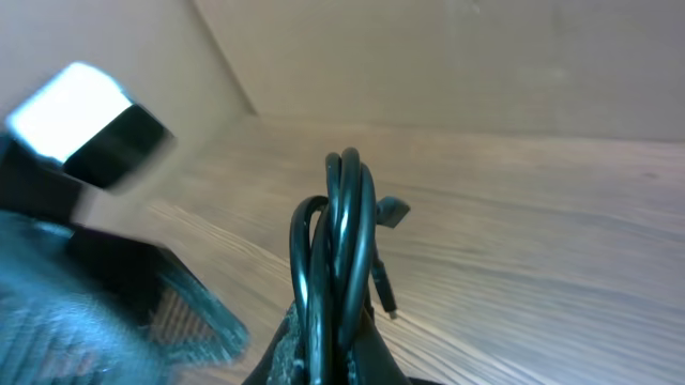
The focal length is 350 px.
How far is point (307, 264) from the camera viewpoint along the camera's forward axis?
3.13 inches

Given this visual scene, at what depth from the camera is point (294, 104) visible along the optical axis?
92.3 centimetres

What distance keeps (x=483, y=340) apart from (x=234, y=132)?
89.8 cm

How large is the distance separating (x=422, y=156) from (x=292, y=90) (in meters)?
0.41

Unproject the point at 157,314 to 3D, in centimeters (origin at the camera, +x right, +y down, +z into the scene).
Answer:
(-9.4, 6.4, 17.8)

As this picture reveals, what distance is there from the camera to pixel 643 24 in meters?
0.40

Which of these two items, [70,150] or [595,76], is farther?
[595,76]

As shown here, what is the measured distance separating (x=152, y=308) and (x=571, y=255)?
1.443 ft

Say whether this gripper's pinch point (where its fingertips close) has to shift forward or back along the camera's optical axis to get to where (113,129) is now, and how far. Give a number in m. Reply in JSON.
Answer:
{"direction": "forward", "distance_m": 0.053}

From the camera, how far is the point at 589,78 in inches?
18.58

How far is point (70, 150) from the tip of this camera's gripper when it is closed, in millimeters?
127

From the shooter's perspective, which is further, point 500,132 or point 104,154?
point 500,132

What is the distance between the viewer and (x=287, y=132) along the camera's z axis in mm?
923

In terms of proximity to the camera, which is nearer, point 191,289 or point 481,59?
point 191,289

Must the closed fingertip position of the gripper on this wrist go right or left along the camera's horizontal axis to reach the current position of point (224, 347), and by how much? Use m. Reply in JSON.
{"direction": "left", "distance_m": 0.057}

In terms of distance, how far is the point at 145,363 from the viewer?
0.317 feet

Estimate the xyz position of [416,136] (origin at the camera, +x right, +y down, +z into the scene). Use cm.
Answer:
(15.4, -10.8, 69.4)

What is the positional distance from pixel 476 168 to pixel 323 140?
0.37 metres

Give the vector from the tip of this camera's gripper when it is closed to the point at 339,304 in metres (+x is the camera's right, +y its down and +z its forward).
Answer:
(0.000, -0.010, -0.020)

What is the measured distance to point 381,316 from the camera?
1.468 feet

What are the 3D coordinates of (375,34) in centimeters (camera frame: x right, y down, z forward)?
(6.4, -28.1, 62.3)

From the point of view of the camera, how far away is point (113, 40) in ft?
2.72

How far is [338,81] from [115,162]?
655 mm

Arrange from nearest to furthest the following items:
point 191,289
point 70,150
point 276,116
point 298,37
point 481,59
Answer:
point 70,150
point 191,289
point 481,59
point 298,37
point 276,116

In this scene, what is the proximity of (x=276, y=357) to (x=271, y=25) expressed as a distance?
0.82 m

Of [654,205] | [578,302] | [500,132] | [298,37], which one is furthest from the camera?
[298,37]

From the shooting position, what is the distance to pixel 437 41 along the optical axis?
0.56 metres
